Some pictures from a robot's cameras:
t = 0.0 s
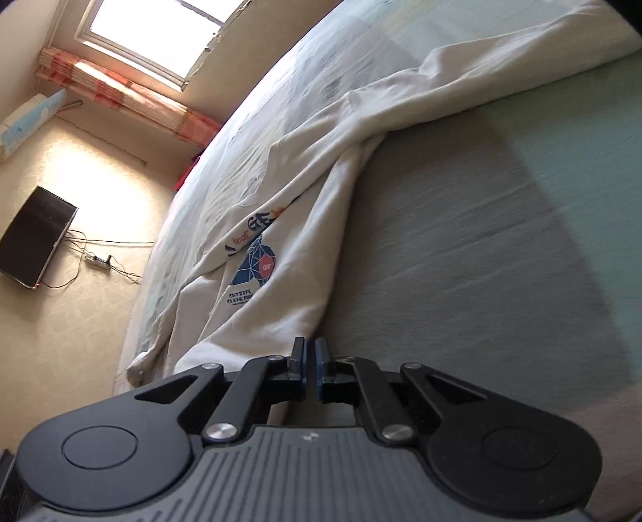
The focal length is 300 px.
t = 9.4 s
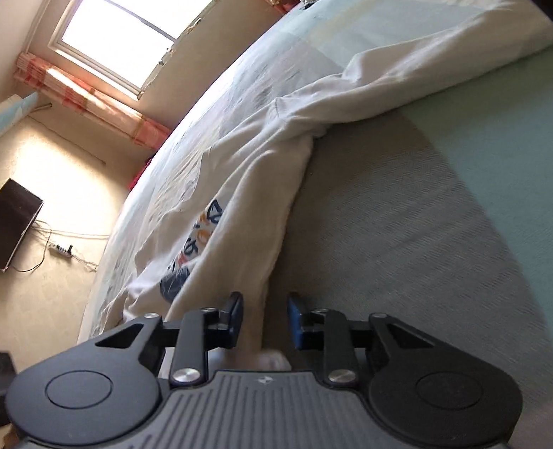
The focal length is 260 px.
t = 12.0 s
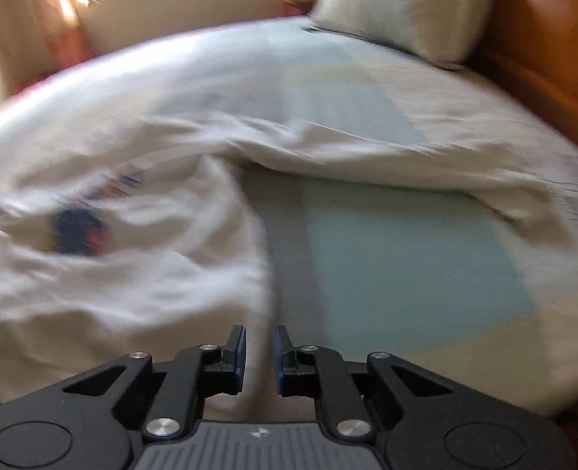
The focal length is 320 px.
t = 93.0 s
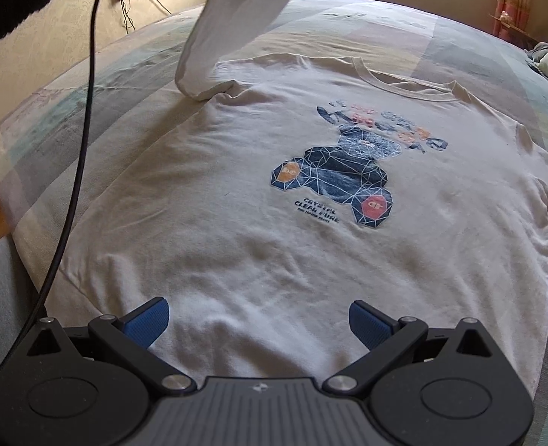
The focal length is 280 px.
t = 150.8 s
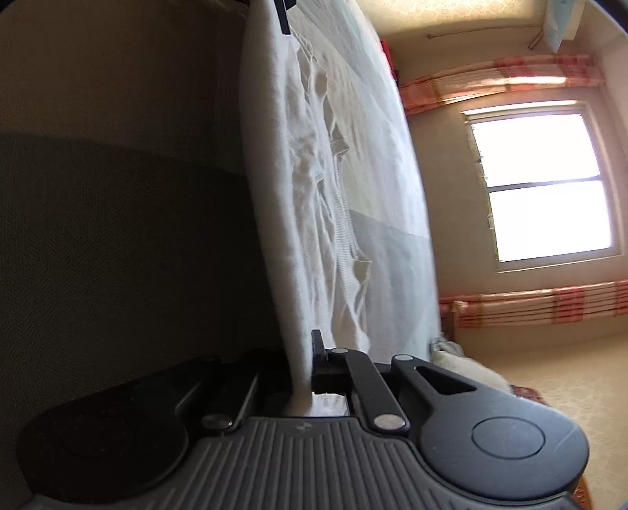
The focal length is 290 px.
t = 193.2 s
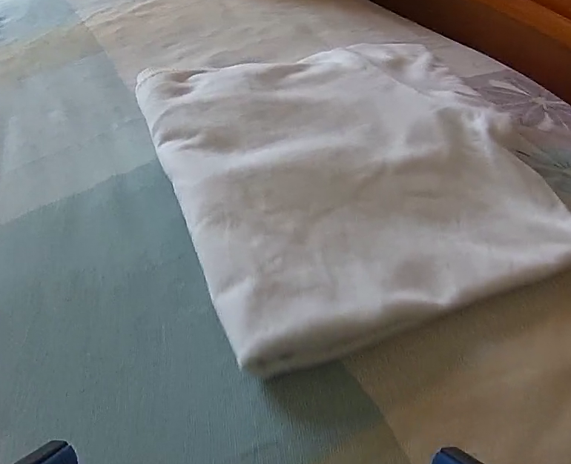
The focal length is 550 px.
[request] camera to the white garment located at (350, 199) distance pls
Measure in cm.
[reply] The distance between the camera and the white garment located at (350, 199) comes out to 29.1 centimetres.
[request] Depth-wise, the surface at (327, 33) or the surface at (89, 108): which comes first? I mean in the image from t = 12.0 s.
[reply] Depth-wise, of the surface at (327, 33) and the surface at (89, 108), the nearer is the surface at (89, 108).
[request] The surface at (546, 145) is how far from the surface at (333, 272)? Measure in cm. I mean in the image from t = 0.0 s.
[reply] The surface at (333, 272) and the surface at (546, 145) sit about 17.8 centimetres from each other.
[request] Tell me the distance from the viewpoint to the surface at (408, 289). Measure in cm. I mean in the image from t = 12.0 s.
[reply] Along the camera's viewing axis, the surface at (408, 289) is 23.0 centimetres out.
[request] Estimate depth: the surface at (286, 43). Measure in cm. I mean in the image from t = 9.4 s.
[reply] Relative to the camera, the surface at (286, 43) sits at a depth of 52.5 centimetres.
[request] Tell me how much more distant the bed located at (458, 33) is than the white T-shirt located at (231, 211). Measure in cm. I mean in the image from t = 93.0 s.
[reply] From the camera, the bed located at (458, 33) is more distant than the white T-shirt located at (231, 211) by 40.4 centimetres.
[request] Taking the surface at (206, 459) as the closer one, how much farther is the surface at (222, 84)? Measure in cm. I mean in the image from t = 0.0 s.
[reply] The surface at (222, 84) sits deeper in the scene than the surface at (206, 459), by 208.1 centimetres.
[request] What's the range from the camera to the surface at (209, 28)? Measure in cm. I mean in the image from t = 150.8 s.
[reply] The depth of the surface at (209, 28) is 15.1 centimetres.
